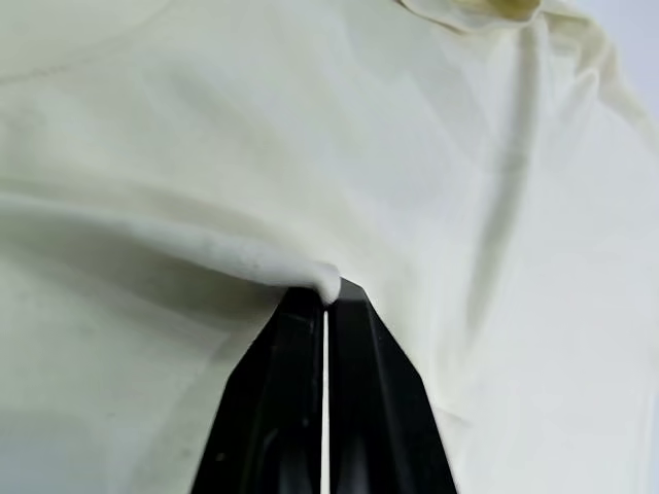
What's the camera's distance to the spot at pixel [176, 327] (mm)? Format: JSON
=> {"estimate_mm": 83}
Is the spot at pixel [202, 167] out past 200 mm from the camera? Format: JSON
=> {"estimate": false}
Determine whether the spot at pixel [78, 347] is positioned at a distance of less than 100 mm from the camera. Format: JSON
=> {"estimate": true}
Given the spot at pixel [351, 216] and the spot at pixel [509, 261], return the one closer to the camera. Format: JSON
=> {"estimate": "spot at pixel [351, 216]"}
